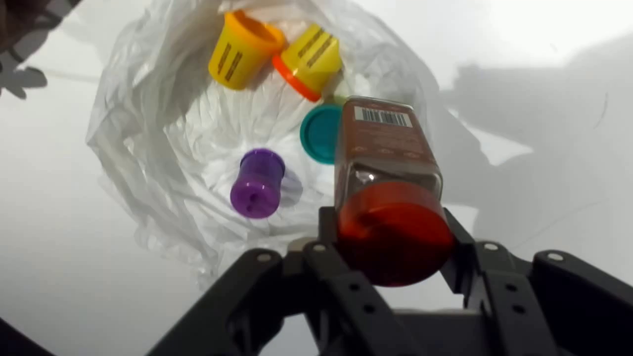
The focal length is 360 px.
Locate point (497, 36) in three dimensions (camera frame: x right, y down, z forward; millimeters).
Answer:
(142, -114, 288)

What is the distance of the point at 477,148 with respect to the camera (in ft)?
1.090

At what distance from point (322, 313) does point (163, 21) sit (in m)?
0.243

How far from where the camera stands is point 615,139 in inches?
12.06

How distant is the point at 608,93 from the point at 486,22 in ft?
0.374

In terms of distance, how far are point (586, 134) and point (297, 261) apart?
0.306 m

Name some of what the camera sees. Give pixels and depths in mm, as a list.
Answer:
- red-orange-lidded yellow tub (317, 55): 281 mm

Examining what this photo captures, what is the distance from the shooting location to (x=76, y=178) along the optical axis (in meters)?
0.439

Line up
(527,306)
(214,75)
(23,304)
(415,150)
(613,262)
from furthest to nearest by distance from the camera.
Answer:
1. (23,304)
2. (613,262)
3. (214,75)
4. (415,150)
5. (527,306)

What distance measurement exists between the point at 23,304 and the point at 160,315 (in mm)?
245

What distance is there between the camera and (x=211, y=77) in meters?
0.344

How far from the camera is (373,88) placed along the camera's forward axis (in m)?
0.284

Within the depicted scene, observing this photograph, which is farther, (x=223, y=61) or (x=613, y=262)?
(x=613, y=262)

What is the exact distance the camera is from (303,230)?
405mm

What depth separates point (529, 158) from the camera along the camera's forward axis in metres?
0.328

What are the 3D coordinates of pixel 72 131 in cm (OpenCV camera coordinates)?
(-27.5, -5.5, 40.8)

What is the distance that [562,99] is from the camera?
30.0 cm

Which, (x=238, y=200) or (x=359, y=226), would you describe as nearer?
(x=359, y=226)
